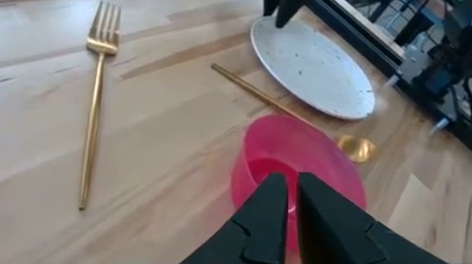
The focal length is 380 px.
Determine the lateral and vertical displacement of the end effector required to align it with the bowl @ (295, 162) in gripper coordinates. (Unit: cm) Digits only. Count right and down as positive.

(2.1, 10.7)

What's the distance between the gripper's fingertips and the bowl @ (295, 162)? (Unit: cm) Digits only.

26.8

